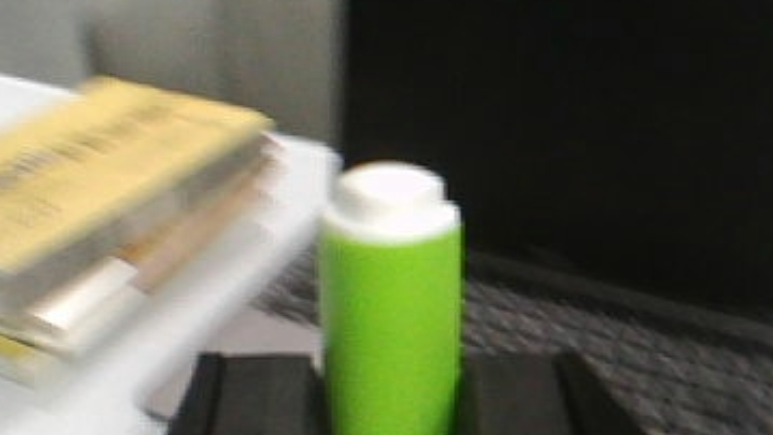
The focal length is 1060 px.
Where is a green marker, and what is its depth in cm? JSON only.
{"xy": [390, 227], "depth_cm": 10.0}
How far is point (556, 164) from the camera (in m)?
0.616
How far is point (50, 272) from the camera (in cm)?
54.9
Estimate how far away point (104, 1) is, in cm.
104.2
